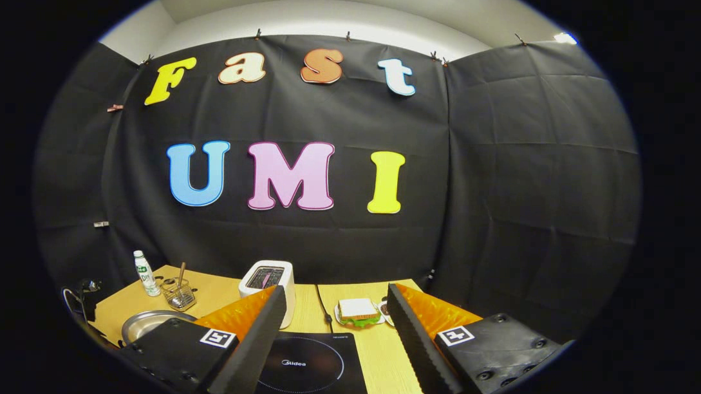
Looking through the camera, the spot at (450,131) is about 1.042 m away.
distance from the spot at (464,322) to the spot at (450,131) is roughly 1.200 m
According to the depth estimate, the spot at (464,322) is 0.076 m from the camera.
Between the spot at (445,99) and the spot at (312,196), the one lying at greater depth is the spot at (445,99).
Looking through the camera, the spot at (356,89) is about 0.902 m away.
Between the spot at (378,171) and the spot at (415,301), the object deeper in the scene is the spot at (378,171).
